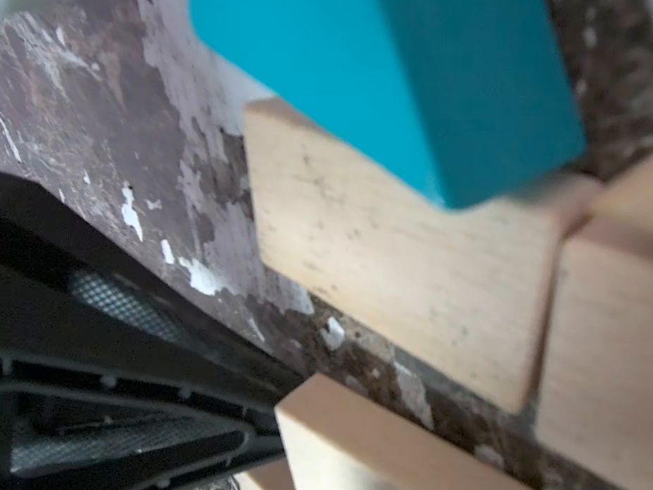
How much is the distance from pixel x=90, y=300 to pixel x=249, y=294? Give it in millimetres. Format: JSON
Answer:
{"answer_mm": 45}
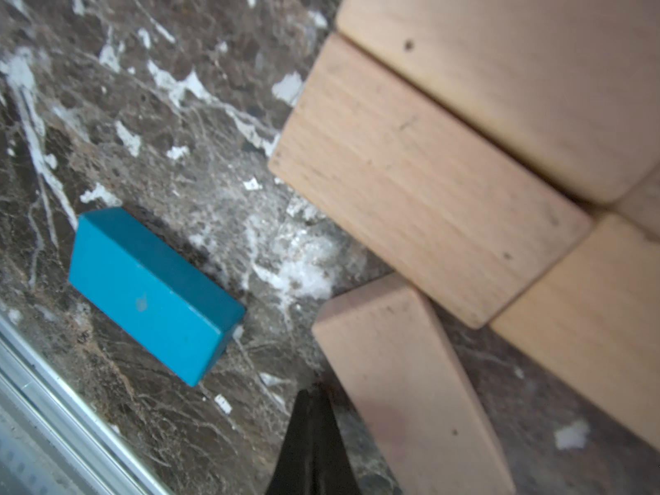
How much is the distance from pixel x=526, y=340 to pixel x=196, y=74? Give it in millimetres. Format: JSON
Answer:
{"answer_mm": 105}
